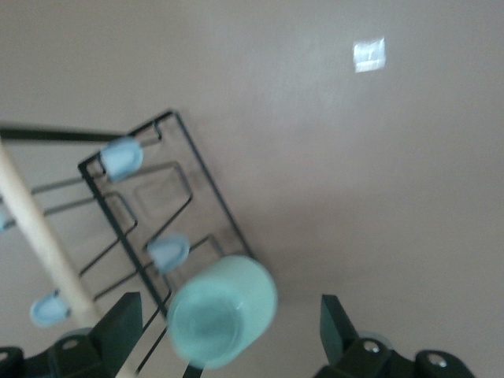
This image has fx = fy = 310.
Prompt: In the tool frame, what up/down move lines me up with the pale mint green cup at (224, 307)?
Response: Down: 1.0 inches

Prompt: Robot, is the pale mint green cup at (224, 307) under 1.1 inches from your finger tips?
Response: No

